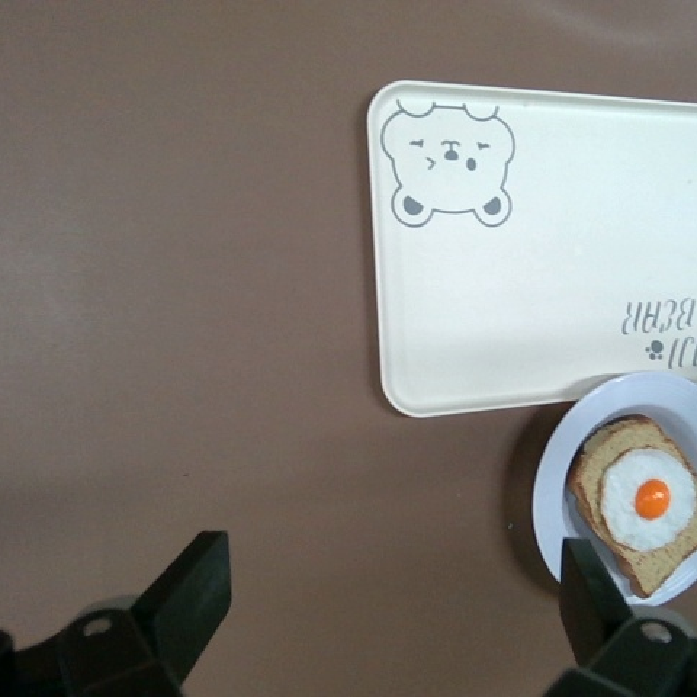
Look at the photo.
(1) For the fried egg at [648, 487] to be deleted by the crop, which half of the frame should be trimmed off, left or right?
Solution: right
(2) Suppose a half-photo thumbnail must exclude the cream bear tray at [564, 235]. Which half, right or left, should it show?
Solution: left
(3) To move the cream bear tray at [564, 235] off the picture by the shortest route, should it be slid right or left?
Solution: right
